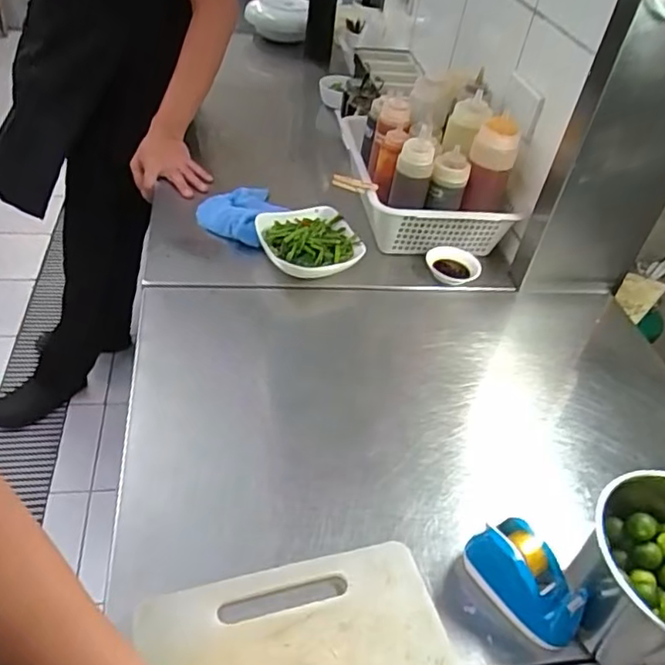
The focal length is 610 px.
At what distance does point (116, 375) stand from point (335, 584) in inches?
54.61

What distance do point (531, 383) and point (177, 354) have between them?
1.553ft

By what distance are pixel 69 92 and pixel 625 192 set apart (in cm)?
118.8

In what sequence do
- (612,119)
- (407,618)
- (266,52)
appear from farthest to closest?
(266,52), (612,119), (407,618)

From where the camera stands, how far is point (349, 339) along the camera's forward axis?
860 millimetres

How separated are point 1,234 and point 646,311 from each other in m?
2.16

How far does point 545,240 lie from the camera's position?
938 mm

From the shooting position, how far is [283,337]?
33.37 inches

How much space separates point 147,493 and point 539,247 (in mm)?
671

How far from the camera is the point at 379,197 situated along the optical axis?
36.94 inches

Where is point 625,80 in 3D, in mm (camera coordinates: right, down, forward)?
(362, -311, 748)

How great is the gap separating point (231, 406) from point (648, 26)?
665mm

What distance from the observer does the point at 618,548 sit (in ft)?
1.92

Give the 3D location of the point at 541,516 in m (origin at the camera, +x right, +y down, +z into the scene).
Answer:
(0.228, 0.201, 0.662)

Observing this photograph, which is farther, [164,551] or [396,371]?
[396,371]

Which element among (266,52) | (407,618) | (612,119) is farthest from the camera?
(266,52)

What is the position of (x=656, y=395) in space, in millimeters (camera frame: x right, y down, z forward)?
(438, 85, 817)

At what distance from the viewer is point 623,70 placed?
737mm

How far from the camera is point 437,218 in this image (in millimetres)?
921

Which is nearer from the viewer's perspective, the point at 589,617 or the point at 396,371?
the point at 589,617

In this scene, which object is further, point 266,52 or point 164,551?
point 266,52

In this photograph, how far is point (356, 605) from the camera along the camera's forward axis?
0.54 metres

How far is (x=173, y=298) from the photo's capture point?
0.86 m
